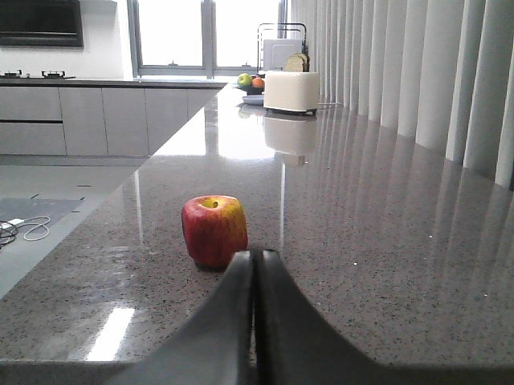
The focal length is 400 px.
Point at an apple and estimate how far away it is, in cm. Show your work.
Pixel: (213, 218)
Edges: (210, 196), (219, 269)
Span in the image = √((219 - 210)² + (269 - 196)²) = 74 px
Real span ≈ 7.8 cm
Depth = focal length × real span / span in the image = 400 × 7.8 / 74 = 42.2 cm
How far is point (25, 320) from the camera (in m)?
0.33
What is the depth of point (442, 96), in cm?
98.6
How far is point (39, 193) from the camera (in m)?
3.36
